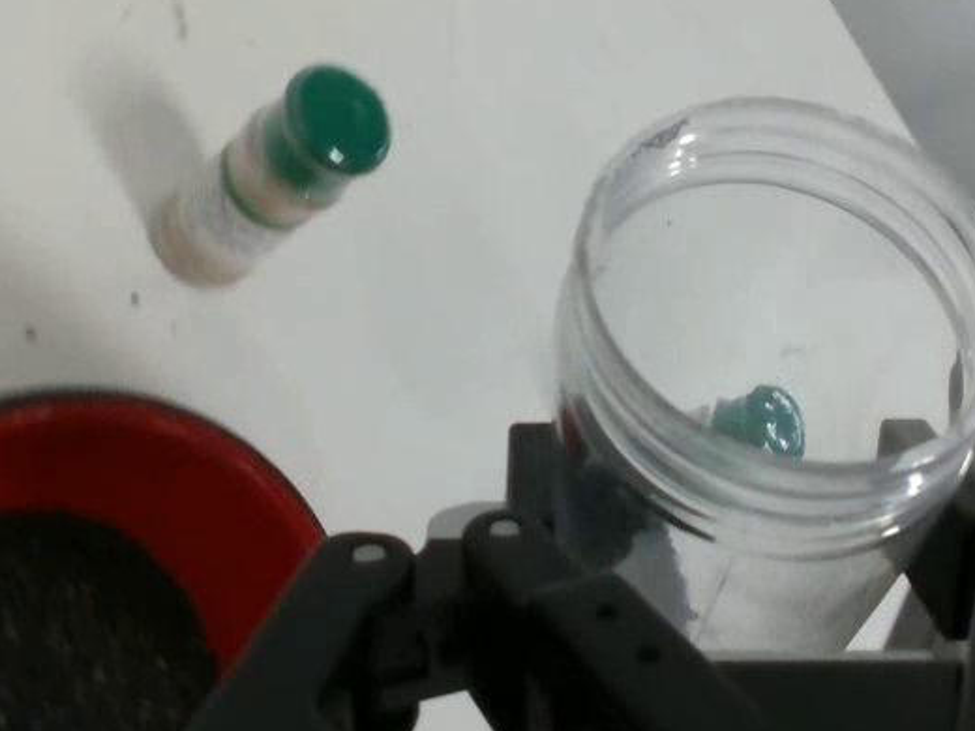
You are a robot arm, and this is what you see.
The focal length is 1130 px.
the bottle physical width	3.5 centimeters
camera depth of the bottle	35.5 centimeters
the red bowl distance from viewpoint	34.2 centimeters
